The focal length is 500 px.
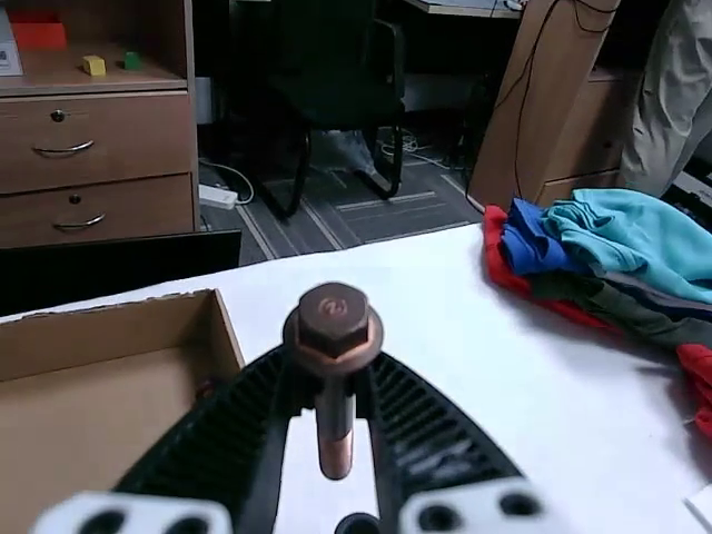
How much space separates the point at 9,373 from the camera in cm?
36.0

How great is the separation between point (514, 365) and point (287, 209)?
150.3 cm

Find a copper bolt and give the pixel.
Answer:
[332,320]

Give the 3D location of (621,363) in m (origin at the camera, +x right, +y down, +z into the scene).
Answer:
(0.238, 0.087, 0.455)

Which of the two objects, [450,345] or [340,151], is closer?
[450,345]

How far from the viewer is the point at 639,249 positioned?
18.20 inches

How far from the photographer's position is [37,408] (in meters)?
0.35

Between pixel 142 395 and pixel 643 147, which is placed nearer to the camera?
pixel 142 395

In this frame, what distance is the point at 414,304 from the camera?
478 millimetres

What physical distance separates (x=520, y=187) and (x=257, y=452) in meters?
1.95

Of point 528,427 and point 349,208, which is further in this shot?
point 349,208

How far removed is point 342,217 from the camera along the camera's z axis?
6.260 feet

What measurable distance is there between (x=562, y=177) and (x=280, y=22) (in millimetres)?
1151

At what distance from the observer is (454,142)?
255.9cm

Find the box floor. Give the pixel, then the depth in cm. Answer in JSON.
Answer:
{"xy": [101, 413], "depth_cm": 34.8}

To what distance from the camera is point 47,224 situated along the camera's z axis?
1132mm

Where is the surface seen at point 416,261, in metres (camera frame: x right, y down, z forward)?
(0.063, -0.005, 0.532)

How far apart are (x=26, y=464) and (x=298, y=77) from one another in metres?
1.76

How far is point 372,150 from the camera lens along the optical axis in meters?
2.35
